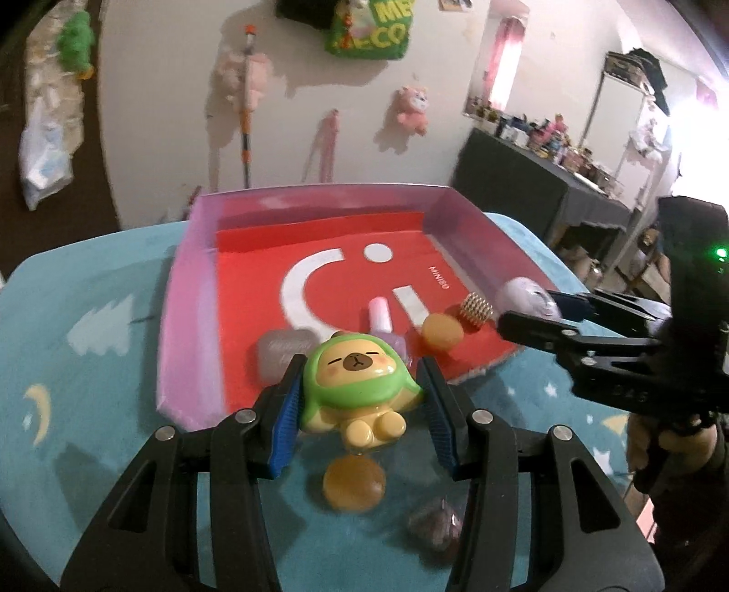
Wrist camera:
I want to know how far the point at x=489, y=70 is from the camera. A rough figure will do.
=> Maybe 1.04m.
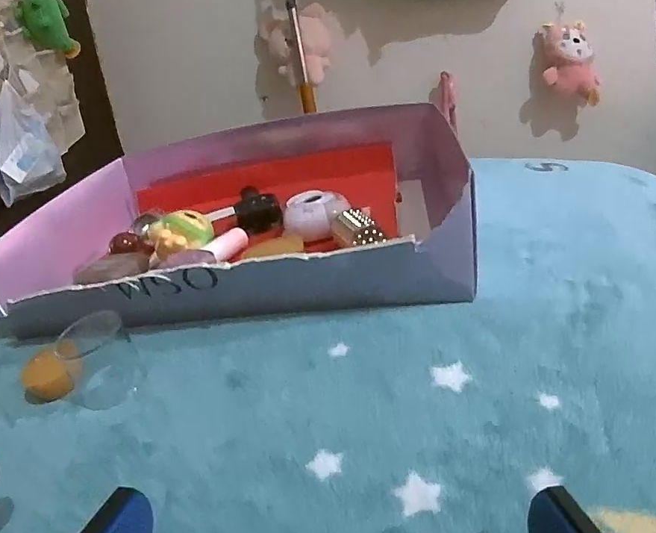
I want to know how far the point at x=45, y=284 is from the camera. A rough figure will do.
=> Maybe 0.32m.
